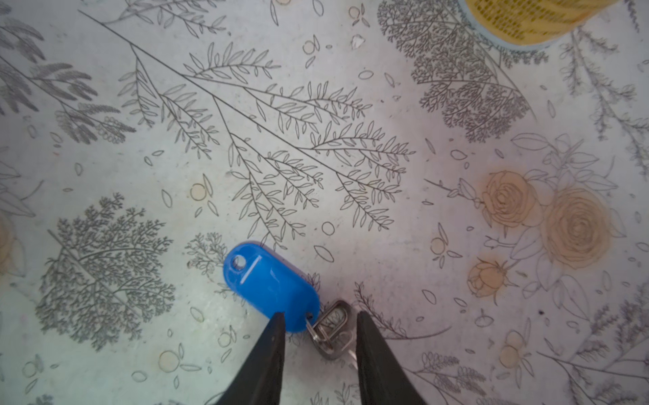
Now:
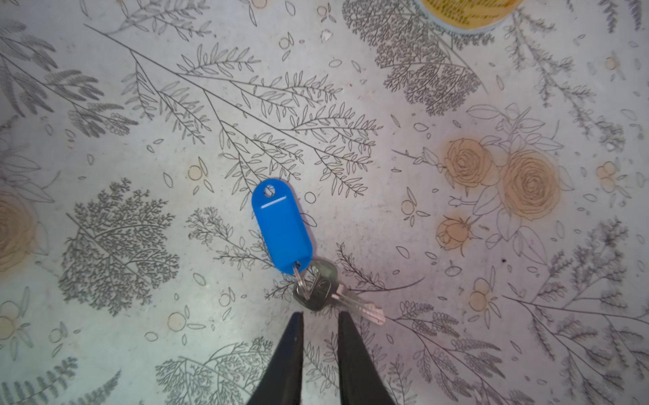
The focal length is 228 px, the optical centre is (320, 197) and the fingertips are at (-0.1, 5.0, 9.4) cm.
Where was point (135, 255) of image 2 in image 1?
[125, 283]
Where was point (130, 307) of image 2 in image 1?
[116, 342]
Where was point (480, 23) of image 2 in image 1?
[536, 39]
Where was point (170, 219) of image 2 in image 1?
[167, 244]
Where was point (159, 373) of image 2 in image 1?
out of view
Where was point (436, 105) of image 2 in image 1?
[477, 131]
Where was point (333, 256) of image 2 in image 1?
[350, 297]
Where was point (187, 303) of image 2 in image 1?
[182, 341]
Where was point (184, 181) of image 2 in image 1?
[185, 200]
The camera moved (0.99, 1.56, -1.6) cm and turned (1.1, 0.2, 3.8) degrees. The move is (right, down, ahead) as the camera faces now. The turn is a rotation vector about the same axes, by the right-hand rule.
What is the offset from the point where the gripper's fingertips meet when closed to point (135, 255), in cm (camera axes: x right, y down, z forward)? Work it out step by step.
Same point in image 1: (125, 283)
Lens distortion: small
With the camera's turn undone = (125, 283) rotated by (-1.1, -0.2, -3.8) degrees = (128, 301)
Shift in y = 301 - 255 = 46 px
Pixels from centre = 301 - 197 = 104 px
Depth = (focal length · move down - pixels from centre · move ahead) / shift = (228 · 1.56 - 104 · (-1.6)) / 46 = (355.68 - (-166.4)) / 46 = 522.08 / 46 = 11.3 cm
Right of the camera ≈ -9.2 cm
Down from the camera ≈ 2.7 cm
Offset = (right, down, depth) - fingertips = (-9.2, 2.7, 11.3) - (-0.1, 5.0, 9.4) = (-9.1, -2.3, 1.9) cm
Between the fingers? no
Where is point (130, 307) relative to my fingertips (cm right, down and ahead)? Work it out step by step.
Same point in image 1: (116, 342)
Lens distortion: small
With the camera's turn undone = (116, 342) rotated by (-1.1, -0.2, -3.8) degrees = (122, 362)
Shift in y = 362 - 307 = 55 px
Pixels from centre = 362 - 197 = 165 px
Depth = (focal length · move down - pixels from centre · move ahead) / shift = (228 · 1.56 - 165 · (-1.6)) / 55 = (355.68 - (-264)) / 55 = 619.68 / 55 = 11.3 cm
Right of the camera ≈ -9.5 cm
Down from the camera ≈ 5.2 cm
Offset = (right, down, depth) - fingertips = (-9.5, 5.2, 11.3) - (-0.1, 5.0, 9.4) = (-9.4, 0.2, 1.9) cm
Between the fingers? no
